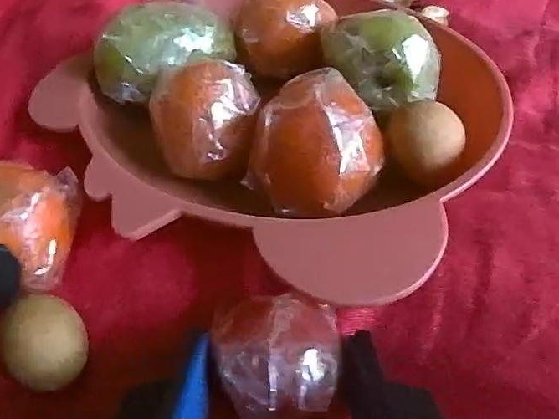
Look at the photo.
<question>From the camera's view, to catch the orange at (x=318, y=154) before it topples sideways into the small tan round fruit at (x=43, y=339), put the support on its left or right side?</question>
<answer>left</answer>
<question>Looking at a see-through print of this image from behind, is the small tan round fruit at (x=43, y=339) to the right or left of the orange at (x=318, y=154)?</question>
<answer>right</answer>
